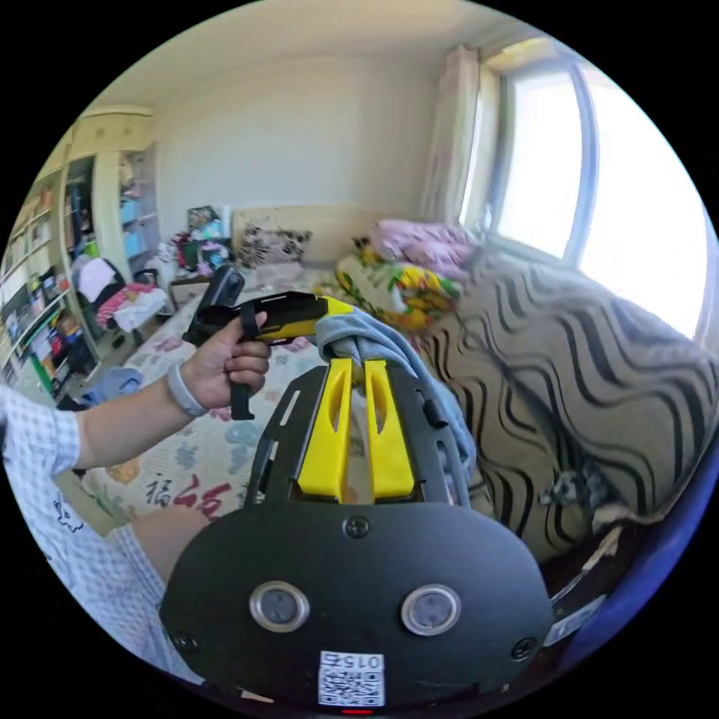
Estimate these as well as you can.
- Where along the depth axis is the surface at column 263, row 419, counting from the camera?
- Depth: 574 mm.
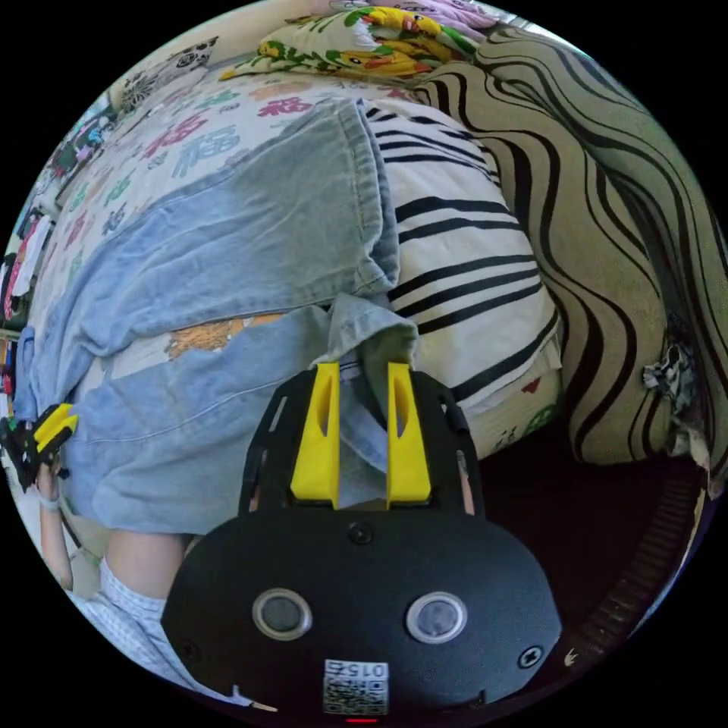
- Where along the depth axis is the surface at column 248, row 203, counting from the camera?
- Depth: 186 mm.
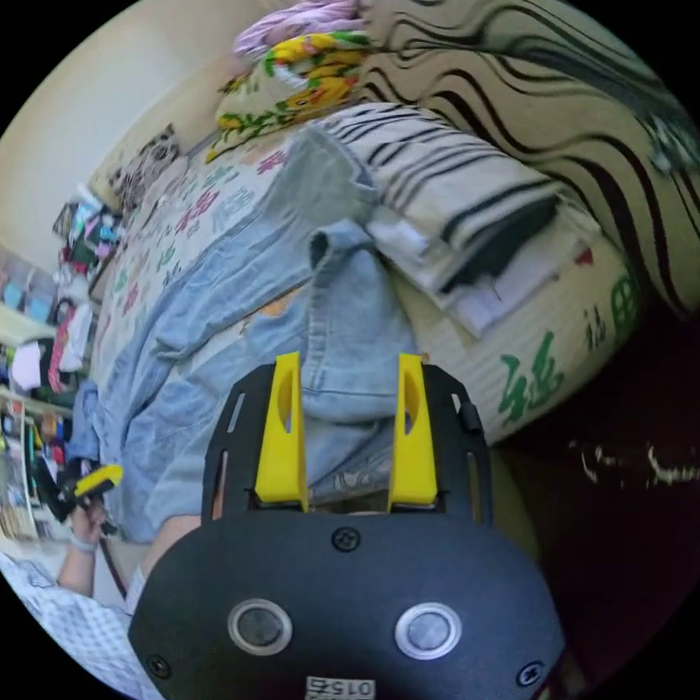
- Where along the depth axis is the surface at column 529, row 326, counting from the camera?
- Depth: 211 mm.
